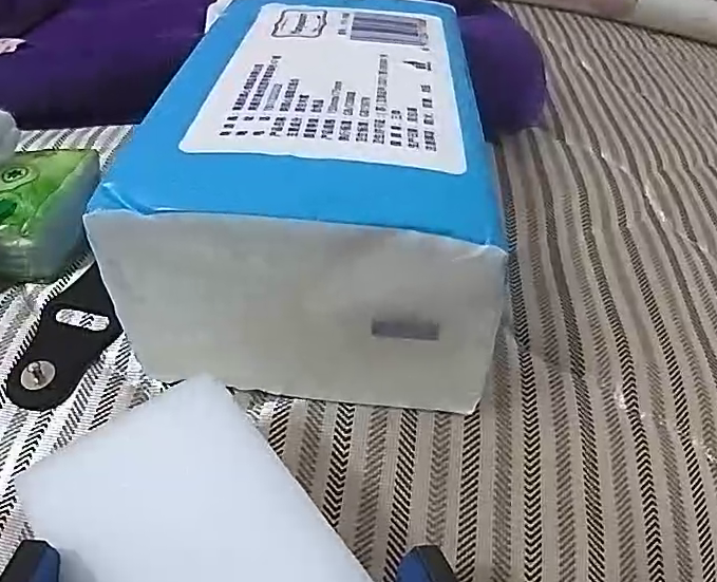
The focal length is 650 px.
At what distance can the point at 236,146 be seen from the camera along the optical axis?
5.60 inches

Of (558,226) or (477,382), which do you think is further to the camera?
(558,226)

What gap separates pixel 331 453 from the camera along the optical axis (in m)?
0.155

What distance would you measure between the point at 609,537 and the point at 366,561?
6.1 centimetres

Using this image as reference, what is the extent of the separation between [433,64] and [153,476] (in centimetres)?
13.7

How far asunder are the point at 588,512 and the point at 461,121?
0.100m

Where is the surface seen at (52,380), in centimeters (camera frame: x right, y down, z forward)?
(-8.4, 2.4, 16.5)

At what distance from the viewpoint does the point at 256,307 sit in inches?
5.60

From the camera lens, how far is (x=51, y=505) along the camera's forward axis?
0.108 m

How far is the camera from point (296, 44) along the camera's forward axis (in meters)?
0.191

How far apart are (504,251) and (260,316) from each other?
55 millimetres

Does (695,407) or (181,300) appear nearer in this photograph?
(181,300)

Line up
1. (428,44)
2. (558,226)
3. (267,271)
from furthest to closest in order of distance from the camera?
(558,226) → (428,44) → (267,271)

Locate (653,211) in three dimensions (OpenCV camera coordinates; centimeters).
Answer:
(12.2, -3.6, 24.9)

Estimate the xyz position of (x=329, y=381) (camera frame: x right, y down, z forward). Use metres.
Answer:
(-0.007, 0.022, 0.158)

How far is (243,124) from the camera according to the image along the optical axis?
0.151 metres

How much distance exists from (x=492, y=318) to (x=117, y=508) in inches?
3.39

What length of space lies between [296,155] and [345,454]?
72 mm

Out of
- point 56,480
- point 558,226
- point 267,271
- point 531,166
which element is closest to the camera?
point 56,480

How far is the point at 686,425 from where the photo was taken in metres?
0.169

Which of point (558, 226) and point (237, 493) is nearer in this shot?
point (237, 493)

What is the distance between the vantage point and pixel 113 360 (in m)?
0.172

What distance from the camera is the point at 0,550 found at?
0.127m
